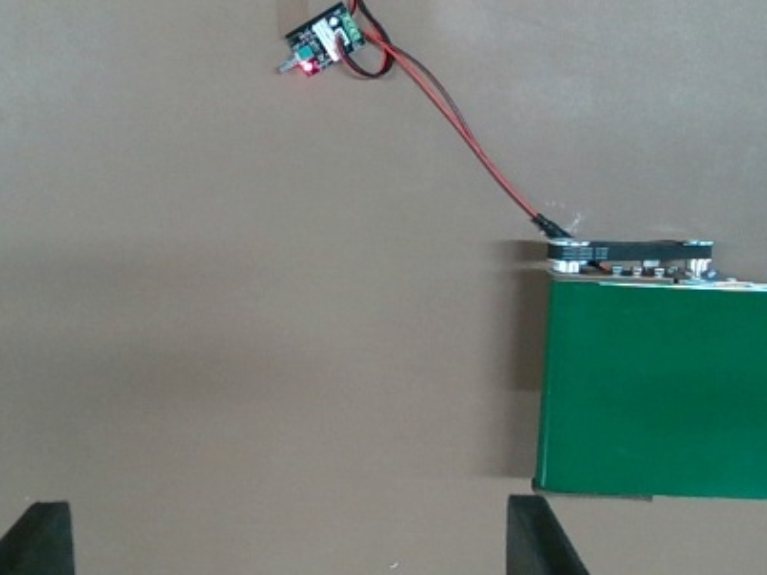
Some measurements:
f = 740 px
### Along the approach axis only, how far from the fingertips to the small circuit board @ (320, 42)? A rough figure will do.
Close to 15 inches.

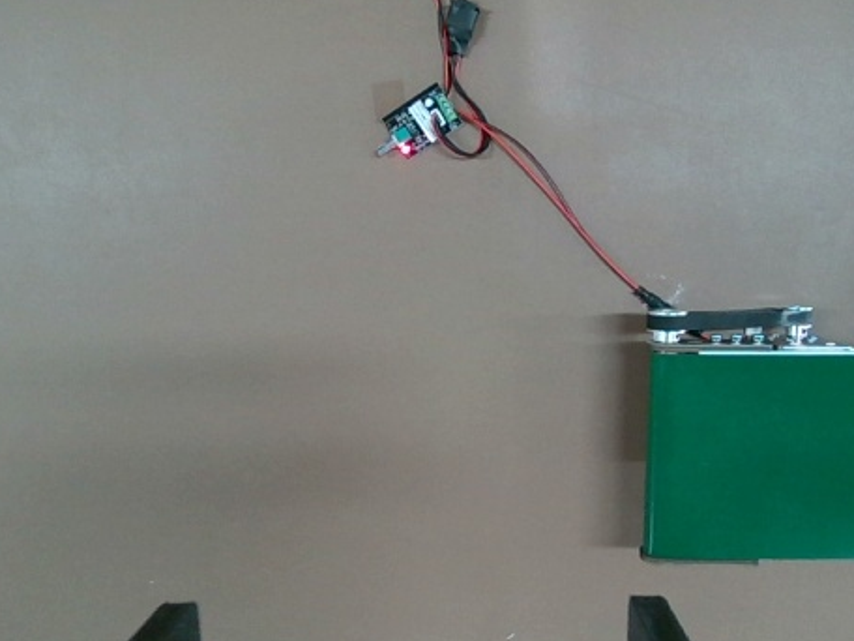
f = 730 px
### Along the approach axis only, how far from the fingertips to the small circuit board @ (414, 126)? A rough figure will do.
Close to 15 inches.

